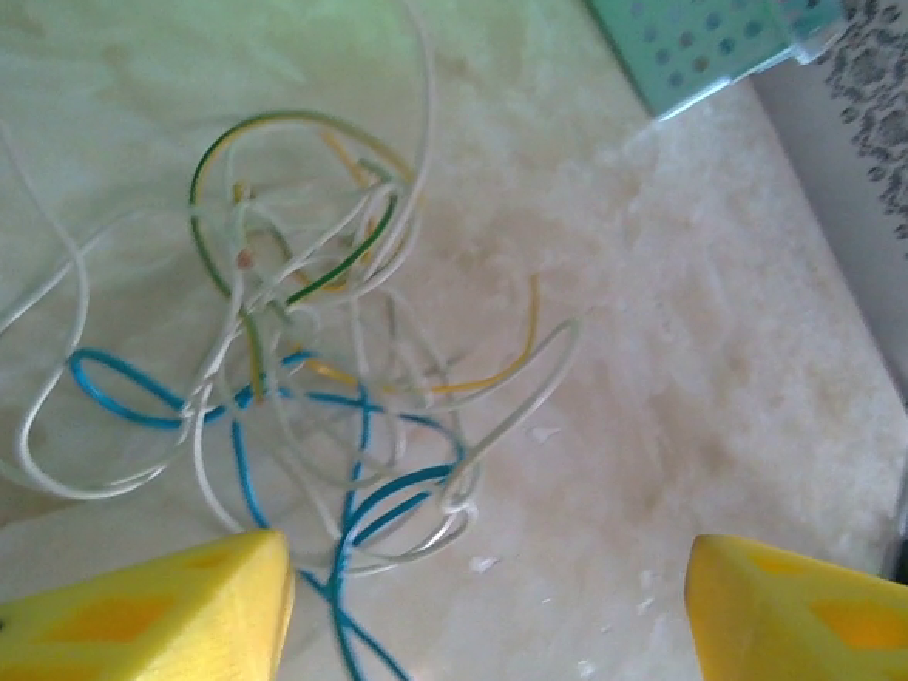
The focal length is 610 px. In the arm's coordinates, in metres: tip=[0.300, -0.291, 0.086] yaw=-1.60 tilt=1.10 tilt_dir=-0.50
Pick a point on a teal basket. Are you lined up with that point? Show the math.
Teal basket: pixel (691, 28)
Spot straight below the gripper: (281, 587)
Error right in the image ≈ 0.158 m
Error up in the image ≈ 0.284 m
Image right, in the arm's axes = (cos(yaw), sin(yaw)) = (cos(-1.60), sin(-1.60)) = (-0.029, -1.000)
Image up, in the arm's axes = (-sin(yaw), cos(yaw)) = (1.000, -0.029)
Move = error right × image right + error up × image up = 0.158 × (-0.029, -1.000) + 0.284 × (1.000, -0.029) = (0.279, -0.166) m
Goal = tip + move = (0.300, -0.291) + (0.279, -0.166) = (0.579, -0.457) m
Length of the move = √(0.279² + (-0.166)²) = 0.325 m
Lined up (within 0.02 m)? 0.325 ≥ 0.02, so no
